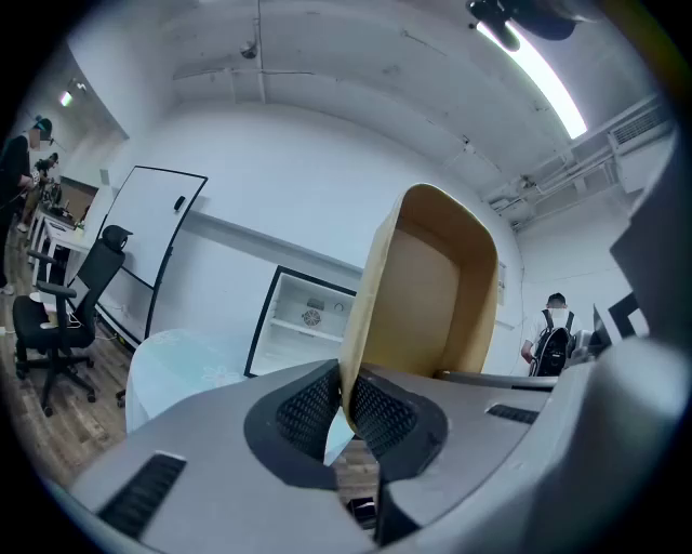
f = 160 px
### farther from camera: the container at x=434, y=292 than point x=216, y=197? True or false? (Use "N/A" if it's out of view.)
false

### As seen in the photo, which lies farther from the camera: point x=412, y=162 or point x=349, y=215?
point x=412, y=162

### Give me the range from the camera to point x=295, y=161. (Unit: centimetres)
121 cm

